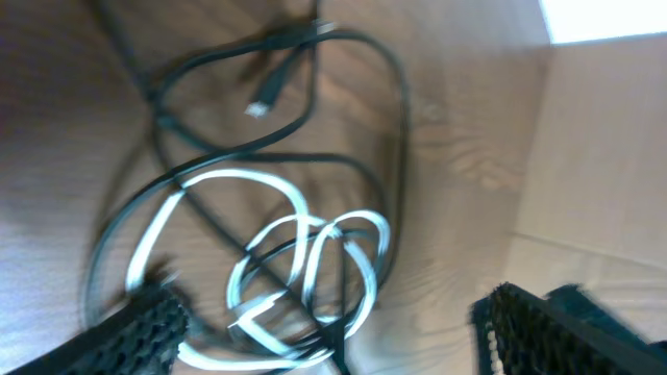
Which is more close to camera, pixel (210, 66) or pixel (327, 286)? Reply in plain English. The closer one is pixel (210, 66).
distance from camera to pixel (318, 120) in inches? Reply in plain English. Somewhere near 9 inches.
How far into the scene is pixel (439, 96), counting from the camera in inches? Reply in plain English. It's 14 inches away.
Judging by depth only, is pixel (312, 344) nearer to the viewer than pixel (410, 283)? Yes
Pixel (423, 35) — depth in inches? Reply in plain English. Estimated at 12 inches.
Estimate the real-world distance between pixel (312, 344) and pixel (327, 286). Use inches. Reply in plain English. About 2 inches.
Distance from pixel (423, 35) to pixel (210, 66) in inches? Reply in plain English. Around 9 inches, point to point.
